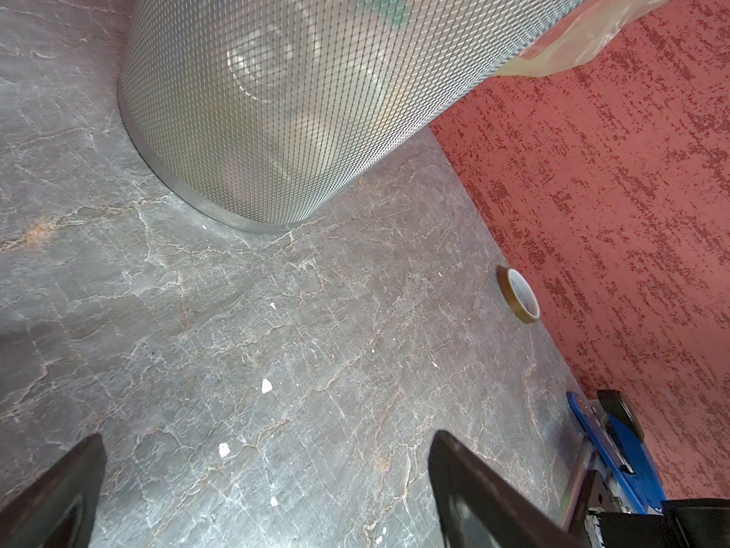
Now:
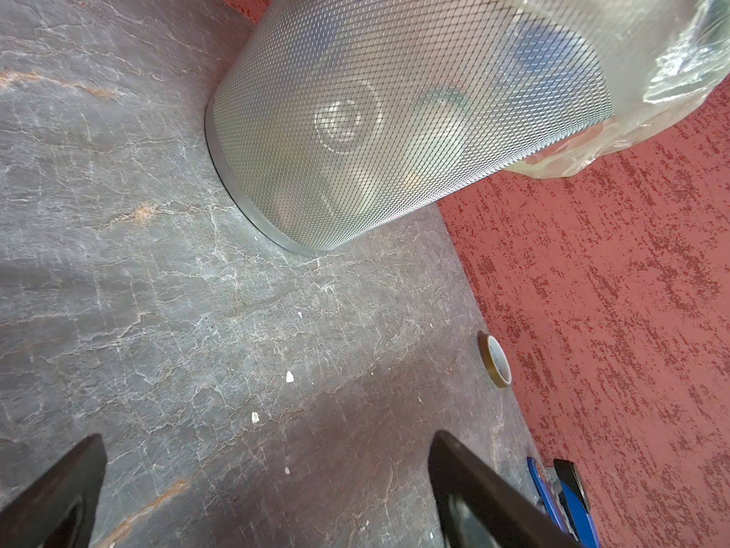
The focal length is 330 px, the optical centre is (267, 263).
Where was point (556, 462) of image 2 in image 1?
[600, 393]
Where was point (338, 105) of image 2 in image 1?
[258, 36]
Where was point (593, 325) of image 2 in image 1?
[628, 233]
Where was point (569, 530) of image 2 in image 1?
[621, 461]
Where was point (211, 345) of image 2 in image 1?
[154, 376]
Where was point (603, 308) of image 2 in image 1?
[639, 213]
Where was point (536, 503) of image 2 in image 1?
[581, 442]
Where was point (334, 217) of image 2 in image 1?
[292, 182]
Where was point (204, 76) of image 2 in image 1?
[113, 41]
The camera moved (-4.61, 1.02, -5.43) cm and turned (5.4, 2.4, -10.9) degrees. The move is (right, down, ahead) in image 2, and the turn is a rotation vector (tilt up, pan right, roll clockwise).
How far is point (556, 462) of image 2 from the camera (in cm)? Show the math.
In image 1: (600, 393)
Lens distortion: small, but non-square pixels can throw off triangulation
Estimated depth ≈ 52.9 cm
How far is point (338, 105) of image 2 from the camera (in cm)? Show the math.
In image 1: (258, 36)
Lens distortion: small, but non-square pixels can throw off triangulation
Estimated depth ≈ 23.6 cm
